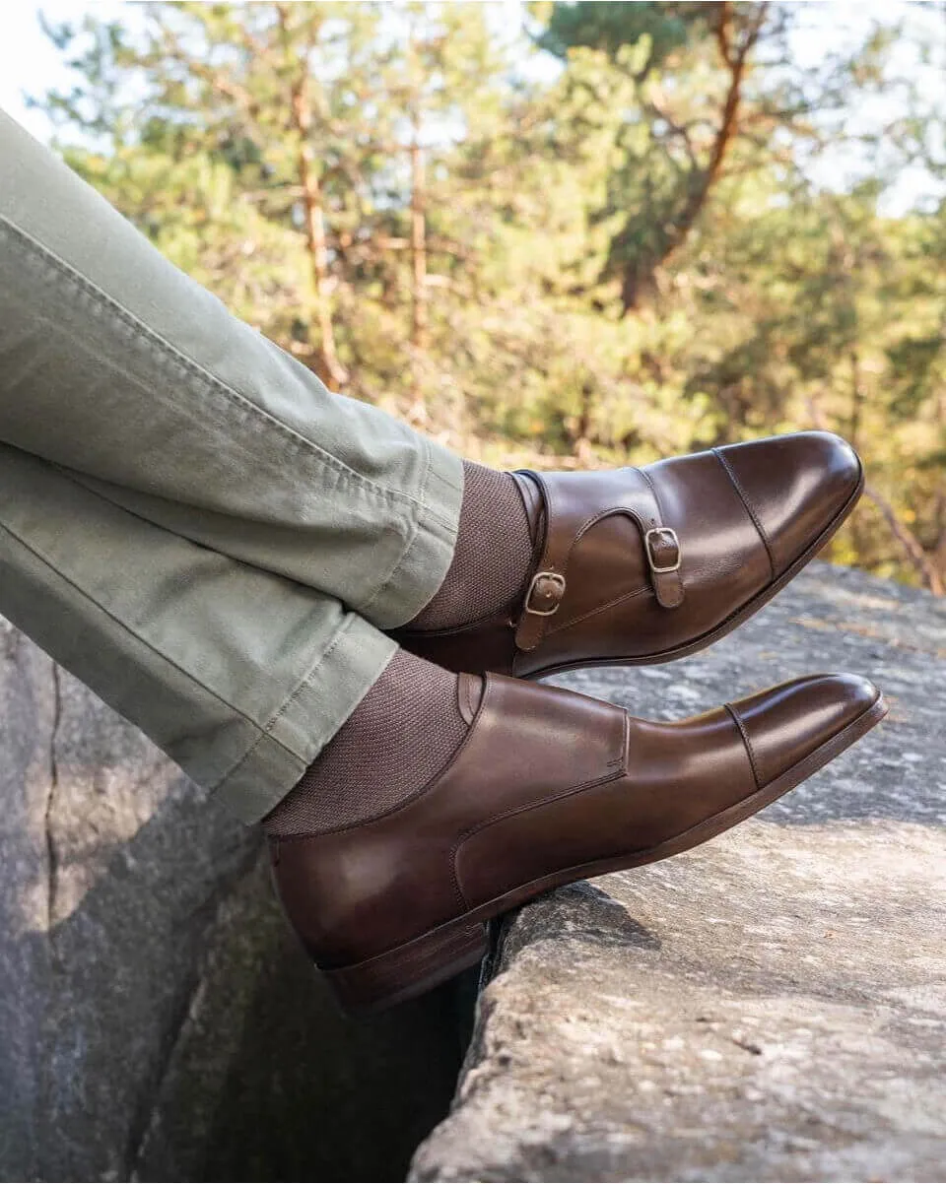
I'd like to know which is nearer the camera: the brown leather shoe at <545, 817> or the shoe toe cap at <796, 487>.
brown leather shoe
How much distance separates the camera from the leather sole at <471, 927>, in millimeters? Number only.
816
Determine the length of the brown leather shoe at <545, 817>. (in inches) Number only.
10.9
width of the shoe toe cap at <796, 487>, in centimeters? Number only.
7.2
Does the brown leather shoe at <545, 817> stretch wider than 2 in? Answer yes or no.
yes
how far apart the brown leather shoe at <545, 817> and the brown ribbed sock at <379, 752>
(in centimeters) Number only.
7.9
